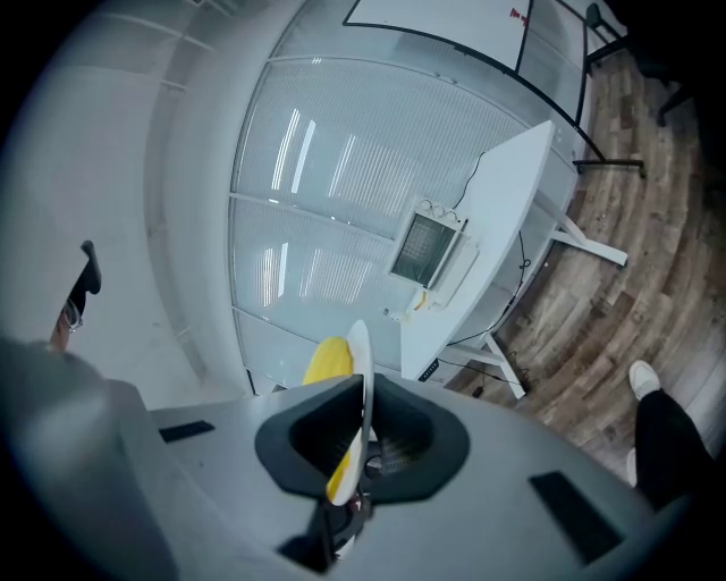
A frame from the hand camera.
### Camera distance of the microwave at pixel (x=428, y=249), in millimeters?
939 mm

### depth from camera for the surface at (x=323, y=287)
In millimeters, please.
1295 mm

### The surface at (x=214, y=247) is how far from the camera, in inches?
50.3 in

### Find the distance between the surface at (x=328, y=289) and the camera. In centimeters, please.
129.8 cm

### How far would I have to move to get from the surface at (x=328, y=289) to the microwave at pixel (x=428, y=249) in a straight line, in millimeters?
775 mm

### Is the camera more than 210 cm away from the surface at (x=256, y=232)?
no

